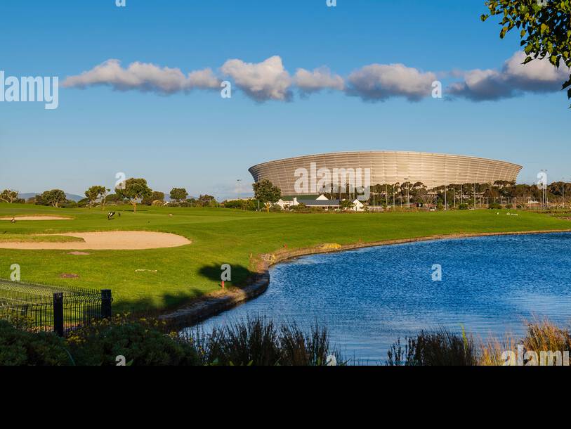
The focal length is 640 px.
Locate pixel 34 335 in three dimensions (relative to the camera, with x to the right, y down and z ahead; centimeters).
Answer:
(-348, 167, 911)

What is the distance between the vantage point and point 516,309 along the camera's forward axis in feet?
85.5

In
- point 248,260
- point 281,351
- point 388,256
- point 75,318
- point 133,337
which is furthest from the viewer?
point 388,256

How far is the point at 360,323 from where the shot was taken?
918 inches

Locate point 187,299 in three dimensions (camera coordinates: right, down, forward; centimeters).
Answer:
(-391, 344, 2598)

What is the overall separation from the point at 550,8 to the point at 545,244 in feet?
188

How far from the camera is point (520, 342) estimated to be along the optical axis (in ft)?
43.8

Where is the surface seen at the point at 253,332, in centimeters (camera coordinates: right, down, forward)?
(-65, 246, 1334)

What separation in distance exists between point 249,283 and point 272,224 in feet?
116

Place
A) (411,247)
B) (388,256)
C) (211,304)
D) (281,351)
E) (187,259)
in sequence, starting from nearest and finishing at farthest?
(281,351) < (211,304) < (187,259) < (388,256) < (411,247)

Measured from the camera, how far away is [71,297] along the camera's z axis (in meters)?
18.6

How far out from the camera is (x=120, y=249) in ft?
120

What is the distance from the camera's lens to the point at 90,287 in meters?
25.1

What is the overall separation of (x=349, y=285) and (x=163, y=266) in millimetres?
9755

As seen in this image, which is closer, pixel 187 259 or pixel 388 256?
pixel 187 259

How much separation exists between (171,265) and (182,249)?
6.40m

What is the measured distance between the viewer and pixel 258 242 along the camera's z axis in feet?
174

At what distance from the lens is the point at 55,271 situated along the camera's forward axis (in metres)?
27.5

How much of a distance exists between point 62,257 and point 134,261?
3.30m

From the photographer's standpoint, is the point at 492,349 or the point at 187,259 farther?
the point at 187,259

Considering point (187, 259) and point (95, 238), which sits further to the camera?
point (95, 238)

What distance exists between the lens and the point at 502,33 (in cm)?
1191

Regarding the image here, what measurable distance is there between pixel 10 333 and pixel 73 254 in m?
24.5
